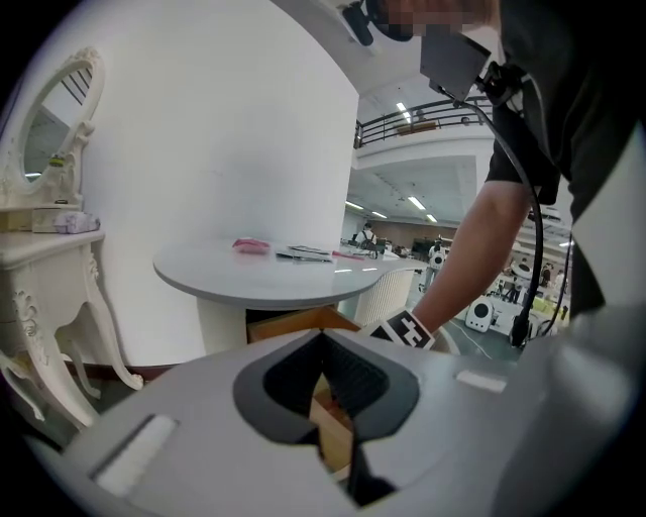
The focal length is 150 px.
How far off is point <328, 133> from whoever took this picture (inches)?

approximately 30.8 inches

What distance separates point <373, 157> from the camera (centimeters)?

approximately 253.7 centimeters

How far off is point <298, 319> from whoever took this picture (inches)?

approximately 14.2 inches

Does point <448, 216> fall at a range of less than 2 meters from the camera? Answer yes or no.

no

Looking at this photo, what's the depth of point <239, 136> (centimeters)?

approximately 50.9 centimeters

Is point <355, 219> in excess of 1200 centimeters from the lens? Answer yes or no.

no

